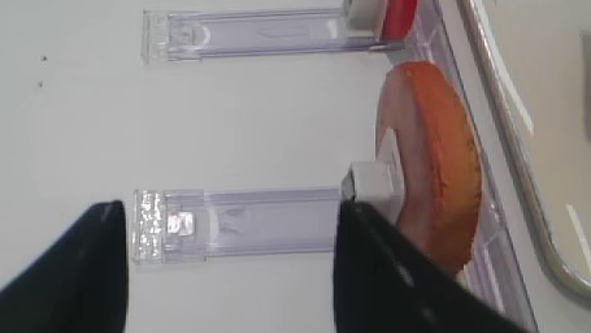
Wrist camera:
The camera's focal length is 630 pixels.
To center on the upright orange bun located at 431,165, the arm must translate right.
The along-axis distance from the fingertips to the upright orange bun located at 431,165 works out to eleven centimetres.
